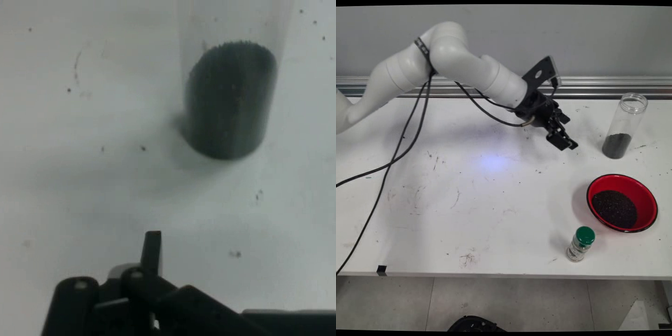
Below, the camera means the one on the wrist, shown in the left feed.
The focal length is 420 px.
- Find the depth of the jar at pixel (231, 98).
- 27.2 cm
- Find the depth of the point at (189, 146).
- 32.9 cm
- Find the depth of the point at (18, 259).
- 28.6 cm
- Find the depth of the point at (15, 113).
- 35.8 cm
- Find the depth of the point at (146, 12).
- 42.4 cm
